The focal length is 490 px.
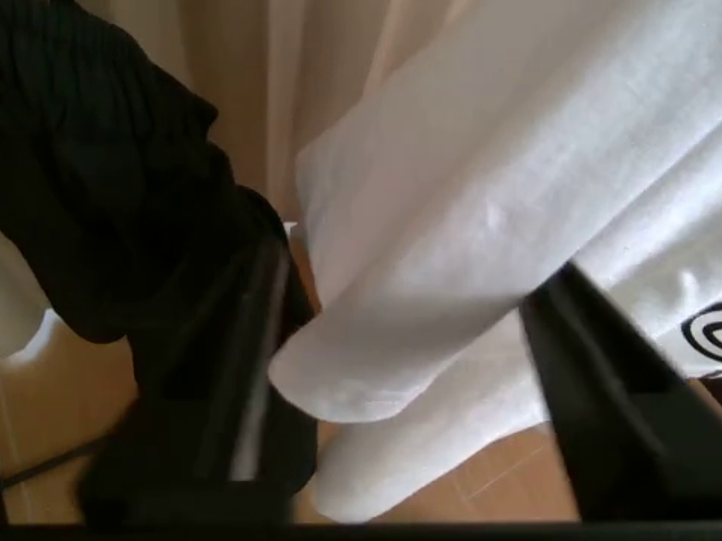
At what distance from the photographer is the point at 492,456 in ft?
4.00

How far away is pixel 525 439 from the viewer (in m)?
1.26

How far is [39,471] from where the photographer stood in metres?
0.97

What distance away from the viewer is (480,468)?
1.20 meters

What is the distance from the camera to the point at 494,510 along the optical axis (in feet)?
3.77

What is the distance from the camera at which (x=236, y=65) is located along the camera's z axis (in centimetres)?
83.2

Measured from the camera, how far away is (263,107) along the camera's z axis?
94.2 centimetres

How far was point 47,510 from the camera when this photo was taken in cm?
93.1

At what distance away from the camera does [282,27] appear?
80.4cm
